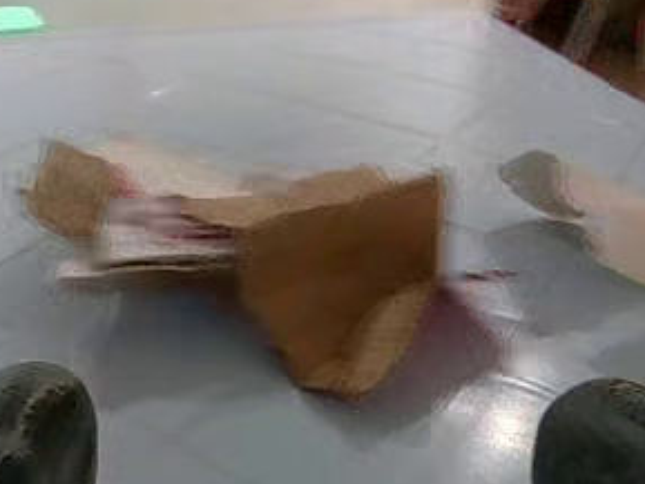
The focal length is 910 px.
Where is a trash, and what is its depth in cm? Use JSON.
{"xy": [329, 257], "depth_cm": 33.9}
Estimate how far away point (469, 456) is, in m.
0.286
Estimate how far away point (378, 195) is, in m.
0.349
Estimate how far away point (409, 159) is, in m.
0.534
